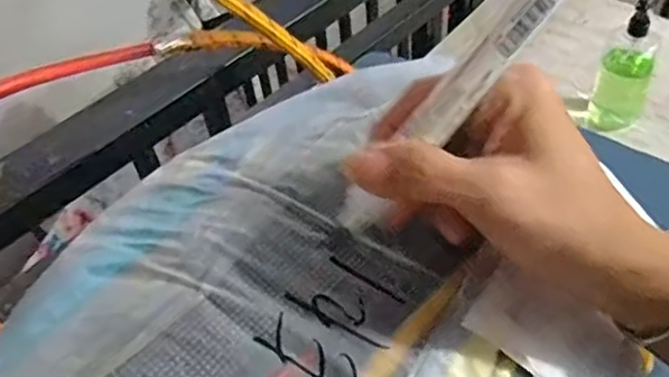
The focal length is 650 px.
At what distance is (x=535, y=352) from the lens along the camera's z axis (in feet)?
0.869

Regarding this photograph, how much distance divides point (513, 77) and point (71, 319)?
0.182 m

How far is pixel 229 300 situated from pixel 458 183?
98 millimetres

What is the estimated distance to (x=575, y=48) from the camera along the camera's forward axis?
3.352 ft

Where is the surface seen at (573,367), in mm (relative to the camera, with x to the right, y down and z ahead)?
(103, 77, 268)

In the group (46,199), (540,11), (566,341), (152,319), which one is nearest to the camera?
(540,11)

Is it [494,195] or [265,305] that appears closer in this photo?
[494,195]

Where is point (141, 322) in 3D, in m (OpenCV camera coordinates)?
(-0.067, 0.048, 0.244)

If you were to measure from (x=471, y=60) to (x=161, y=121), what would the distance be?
1.801 feet

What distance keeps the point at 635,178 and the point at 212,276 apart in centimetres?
65.2

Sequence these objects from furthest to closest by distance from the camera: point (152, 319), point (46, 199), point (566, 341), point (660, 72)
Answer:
point (660, 72) → point (46, 199) → point (566, 341) → point (152, 319)

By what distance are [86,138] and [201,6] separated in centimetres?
175.8

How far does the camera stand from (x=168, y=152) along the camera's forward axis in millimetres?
729

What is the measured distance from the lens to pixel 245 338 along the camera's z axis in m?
0.246

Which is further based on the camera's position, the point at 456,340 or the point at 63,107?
the point at 63,107

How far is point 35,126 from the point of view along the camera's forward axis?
66.2cm

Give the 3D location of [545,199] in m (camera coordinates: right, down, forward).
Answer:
(0.075, 0.004, 0.221)

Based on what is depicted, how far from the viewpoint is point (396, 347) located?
25.7 centimetres

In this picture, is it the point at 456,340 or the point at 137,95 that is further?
the point at 137,95

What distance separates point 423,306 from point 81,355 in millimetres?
127

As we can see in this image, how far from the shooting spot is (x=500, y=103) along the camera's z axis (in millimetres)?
235

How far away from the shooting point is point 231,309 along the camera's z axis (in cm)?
25.1

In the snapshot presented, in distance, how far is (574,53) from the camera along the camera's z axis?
3.359ft
